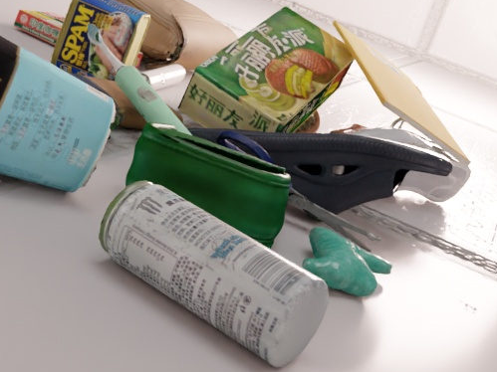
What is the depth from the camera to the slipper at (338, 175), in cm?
87.8
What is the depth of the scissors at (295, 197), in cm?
81.8
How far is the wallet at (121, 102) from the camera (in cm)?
95.0
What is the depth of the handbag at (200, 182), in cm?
74.2
